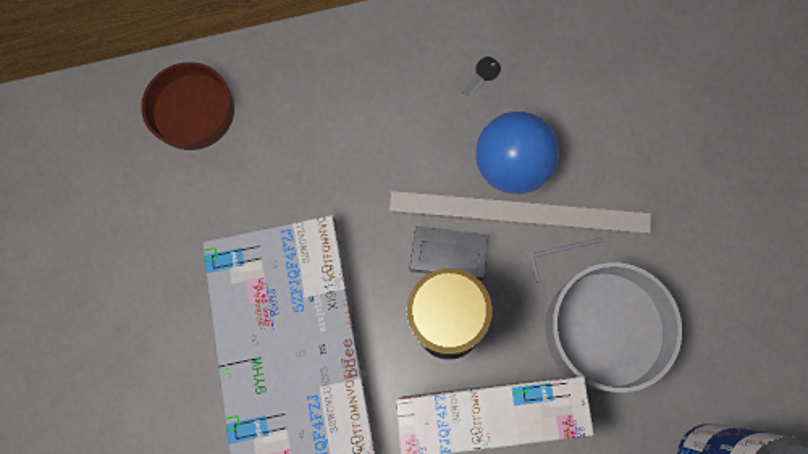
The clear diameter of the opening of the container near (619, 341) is 8.9 centimeters.
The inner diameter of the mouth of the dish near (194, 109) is 6.9 centimeters.
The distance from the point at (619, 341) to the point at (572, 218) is 10.4 centimeters.
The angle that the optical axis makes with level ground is 77 degrees.
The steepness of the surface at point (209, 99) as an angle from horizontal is 0 degrees.
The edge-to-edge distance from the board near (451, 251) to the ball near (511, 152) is 3.6 centimeters.
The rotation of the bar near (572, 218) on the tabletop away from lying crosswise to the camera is 6 degrees.
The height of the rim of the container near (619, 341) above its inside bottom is 3.6 centimeters.
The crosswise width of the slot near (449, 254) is 1.8 centimeters.
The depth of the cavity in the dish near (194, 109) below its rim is 1.6 centimeters.
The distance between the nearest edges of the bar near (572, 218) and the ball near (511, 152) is 0.8 centimeters.
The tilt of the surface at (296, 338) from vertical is 90 degrees.
